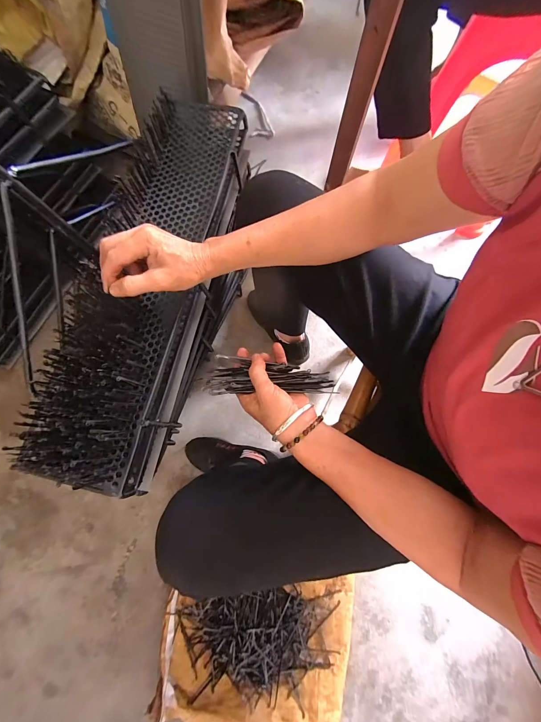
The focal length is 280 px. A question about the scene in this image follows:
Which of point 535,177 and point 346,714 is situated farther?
point 346,714

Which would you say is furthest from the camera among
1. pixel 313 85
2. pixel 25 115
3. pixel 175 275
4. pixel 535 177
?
pixel 313 85

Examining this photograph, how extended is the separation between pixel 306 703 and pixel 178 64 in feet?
4.506

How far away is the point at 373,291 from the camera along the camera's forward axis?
1.362 ft

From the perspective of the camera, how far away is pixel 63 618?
2.222 feet

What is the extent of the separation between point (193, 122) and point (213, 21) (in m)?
0.428

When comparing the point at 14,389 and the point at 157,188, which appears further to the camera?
the point at 14,389

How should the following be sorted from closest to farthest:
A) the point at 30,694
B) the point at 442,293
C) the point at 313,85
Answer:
the point at 442,293 < the point at 30,694 < the point at 313,85

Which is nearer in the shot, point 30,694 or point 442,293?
point 442,293

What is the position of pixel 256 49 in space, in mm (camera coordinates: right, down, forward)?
(-48, -1004, 906)

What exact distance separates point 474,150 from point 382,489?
1.026 ft

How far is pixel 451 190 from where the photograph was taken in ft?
0.829

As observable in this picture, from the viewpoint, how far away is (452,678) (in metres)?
0.679

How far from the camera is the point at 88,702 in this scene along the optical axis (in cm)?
63.9

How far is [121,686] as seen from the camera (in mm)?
649

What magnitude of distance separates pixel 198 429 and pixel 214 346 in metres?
0.236

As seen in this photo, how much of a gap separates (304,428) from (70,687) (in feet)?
2.950

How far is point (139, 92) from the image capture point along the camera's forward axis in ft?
1.989

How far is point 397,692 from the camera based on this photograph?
66.3 centimetres

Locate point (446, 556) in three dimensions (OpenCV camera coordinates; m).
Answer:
(0.165, 0.184, 0.269)

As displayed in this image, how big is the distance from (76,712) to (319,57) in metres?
2.074

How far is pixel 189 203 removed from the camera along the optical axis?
1.440ft

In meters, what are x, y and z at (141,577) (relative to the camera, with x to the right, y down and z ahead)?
(-0.325, 0.545, 0.712)
